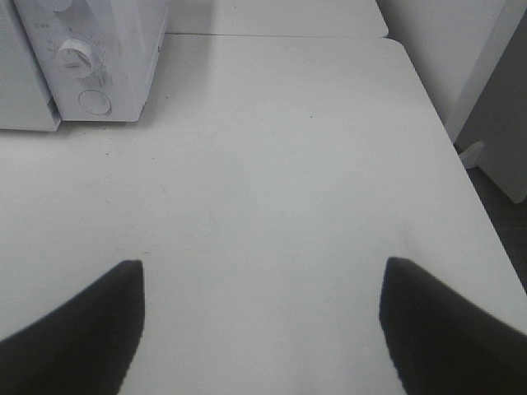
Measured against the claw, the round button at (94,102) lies left.
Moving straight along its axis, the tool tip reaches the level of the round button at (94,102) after 39.2 cm.
